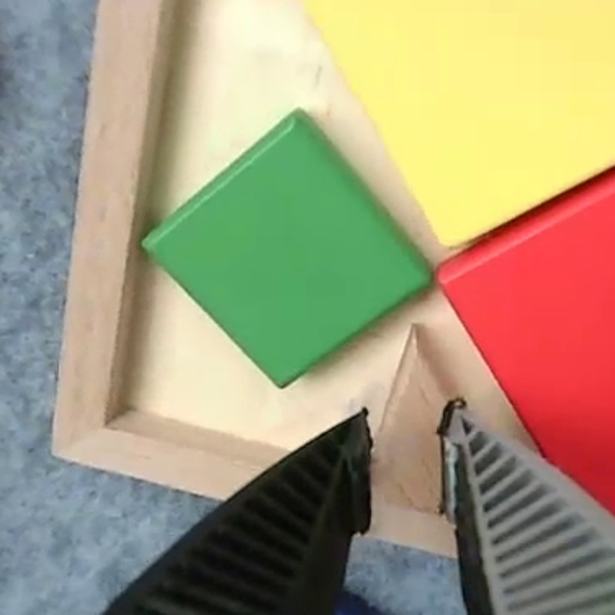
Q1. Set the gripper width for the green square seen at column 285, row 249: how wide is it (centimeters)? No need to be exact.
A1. Approx. 4 cm

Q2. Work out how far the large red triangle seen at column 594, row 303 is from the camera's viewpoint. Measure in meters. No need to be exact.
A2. Approx. 0.13 m

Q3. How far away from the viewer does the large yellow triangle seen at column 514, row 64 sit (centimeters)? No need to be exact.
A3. Approx. 11 cm

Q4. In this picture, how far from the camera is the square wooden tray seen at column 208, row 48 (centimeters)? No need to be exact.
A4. Approx. 12 cm

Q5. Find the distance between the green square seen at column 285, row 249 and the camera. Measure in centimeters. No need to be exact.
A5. Approx. 12 cm

